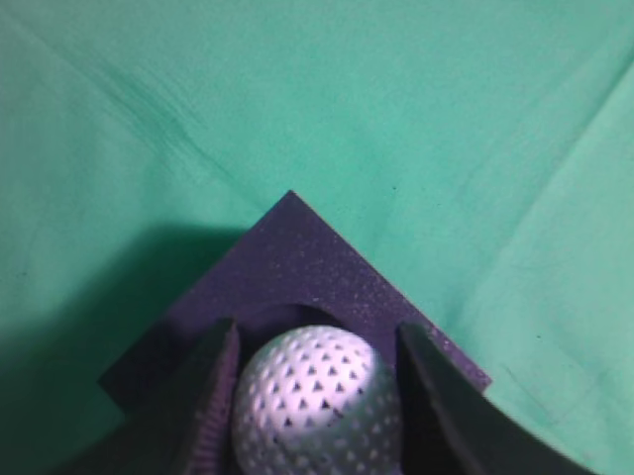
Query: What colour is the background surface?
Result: teal green
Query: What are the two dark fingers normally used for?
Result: gripping objects
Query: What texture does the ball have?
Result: dimpled
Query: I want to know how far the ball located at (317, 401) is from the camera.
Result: 97 millimetres
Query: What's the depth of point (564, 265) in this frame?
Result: 228 millimetres
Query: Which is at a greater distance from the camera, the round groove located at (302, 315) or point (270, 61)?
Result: point (270, 61)
